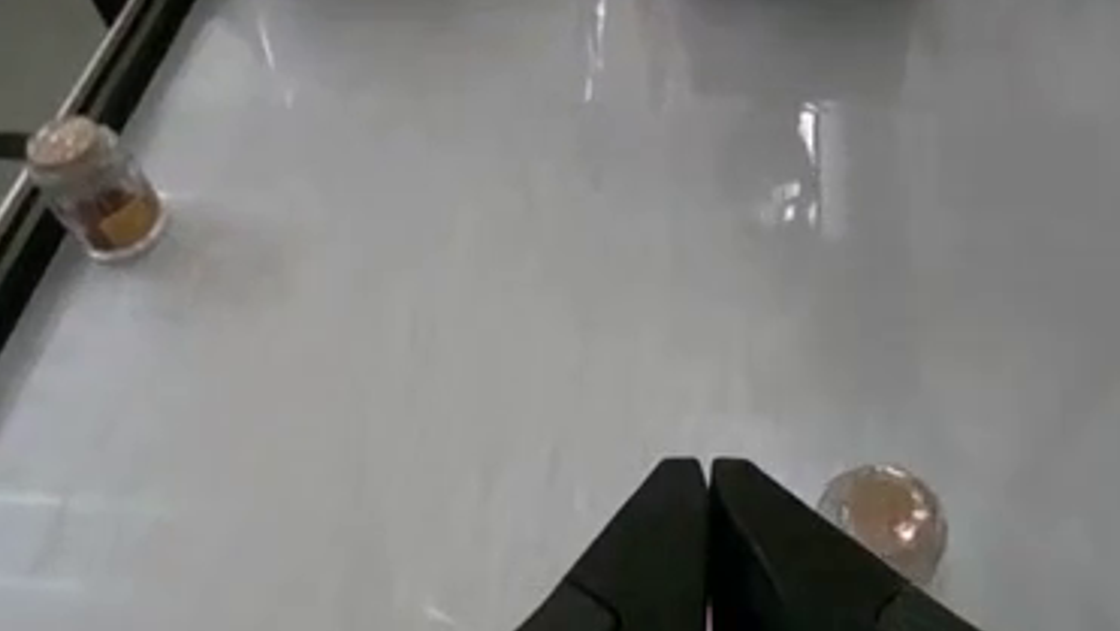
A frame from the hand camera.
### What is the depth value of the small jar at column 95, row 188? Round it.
42 cm

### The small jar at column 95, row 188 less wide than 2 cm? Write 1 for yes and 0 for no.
0

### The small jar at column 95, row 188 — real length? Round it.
6 cm

